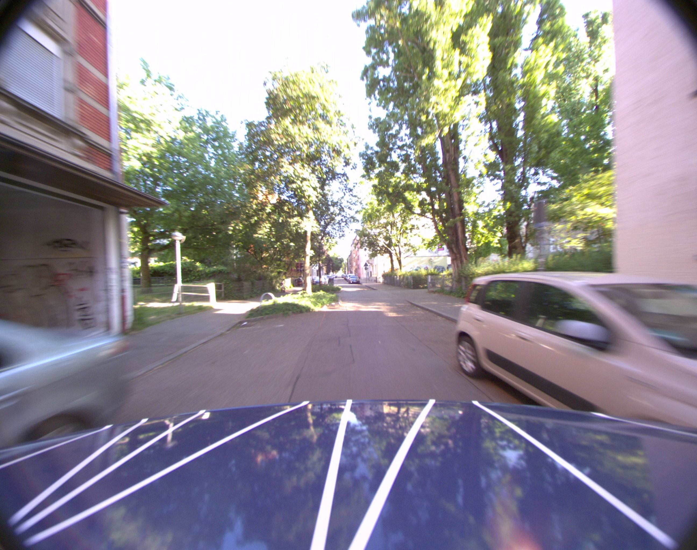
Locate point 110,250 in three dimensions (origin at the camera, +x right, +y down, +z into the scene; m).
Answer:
(-6.23, -0.70, 6.37)

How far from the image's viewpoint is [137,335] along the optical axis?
6895 mm

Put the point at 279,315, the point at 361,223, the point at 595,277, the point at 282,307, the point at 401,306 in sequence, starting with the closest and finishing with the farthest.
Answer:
the point at 595,277 < the point at 279,315 < the point at 282,307 < the point at 401,306 < the point at 361,223

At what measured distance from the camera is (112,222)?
645 centimetres

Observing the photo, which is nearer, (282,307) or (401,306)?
(282,307)

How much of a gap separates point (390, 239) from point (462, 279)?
18.1m

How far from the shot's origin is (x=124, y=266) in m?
6.78

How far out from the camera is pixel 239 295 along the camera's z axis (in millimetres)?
16454

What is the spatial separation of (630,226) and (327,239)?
17.4 meters

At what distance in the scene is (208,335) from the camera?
284 inches

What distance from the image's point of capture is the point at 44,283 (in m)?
6.14

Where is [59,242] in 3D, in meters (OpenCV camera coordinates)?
(-7.25, -0.89, 6.11)

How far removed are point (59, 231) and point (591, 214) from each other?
16.8m

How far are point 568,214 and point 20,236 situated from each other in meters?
17.1

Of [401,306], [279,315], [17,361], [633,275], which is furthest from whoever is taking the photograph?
[401,306]

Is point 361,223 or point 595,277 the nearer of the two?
point 595,277

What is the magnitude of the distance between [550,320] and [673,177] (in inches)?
179

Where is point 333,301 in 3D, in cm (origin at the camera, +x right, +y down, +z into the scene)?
(-83, 126, 1265)

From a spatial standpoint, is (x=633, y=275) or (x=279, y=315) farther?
(x=279, y=315)

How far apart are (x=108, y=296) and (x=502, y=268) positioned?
12414 millimetres

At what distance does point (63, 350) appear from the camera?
2.30 meters

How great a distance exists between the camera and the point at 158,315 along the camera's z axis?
927 centimetres

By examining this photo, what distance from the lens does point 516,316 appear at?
8.74ft
